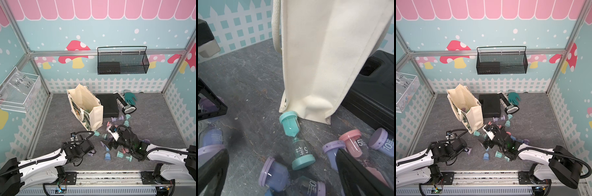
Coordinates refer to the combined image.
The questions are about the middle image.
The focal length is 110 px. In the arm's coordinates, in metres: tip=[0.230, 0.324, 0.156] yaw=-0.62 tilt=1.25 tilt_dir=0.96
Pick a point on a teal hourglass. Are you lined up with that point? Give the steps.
Teal hourglass: at (295, 141)
Spot straight below the gripper: (285, 183)
Error right in the picture ≈ 0.021 m
Error up in the picture ≈ 0.063 m
Picture right, in the arm's axes = (cos(yaw), sin(yaw)) = (cos(-0.62), sin(-0.62)) = (0.814, -0.581)
Picture up, in the arm's axes = (-sin(yaw), cos(yaw)) = (0.581, 0.814)
Move = error right * picture right + error up * picture up = 0.021 * (0.814, -0.581) + 0.063 * (0.581, 0.814) = (0.054, 0.039) m
New position = tip + move = (0.230, 0.324) + (0.054, 0.039) = (0.284, 0.363) m
Distance to move = sqrt(0.054^2 + 0.039^2) = 0.067 m
Lined up (within 0.02 m)? 0.067 >= 0.02, so no
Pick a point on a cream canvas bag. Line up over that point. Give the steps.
Cream canvas bag: at (323, 59)
Spot straight below the gripper: (285, 183)
Error right in the picture ≈ 0.067 m
Error up in the picture ≈ 0.137 m
Picture right, in the arm's axes = (cos(yaw), sin(yaw)) = (cos(-0.62), sin(-0.62)) = (0.814, -0.581)
Picture up, in the arm's axes = (-sin(yaw), cos(yaw)) = (0.581, 0.814)
Move = error right * picture right + error up * picture up = 0.067 * (0.814, -0.581) + 0.137 * (0.581, 0.814) = (0.134, 0.073) m
New position = tip + move = (0.230, 0.324) + (0.134, 0.073) = (0.364, 0.397) m
Distance to move = sqrt(0.134^2 + 0.073^2) = 0.153 m
Lined up before the move (within 0.02 m)? 0.153 >= 0.02, so no
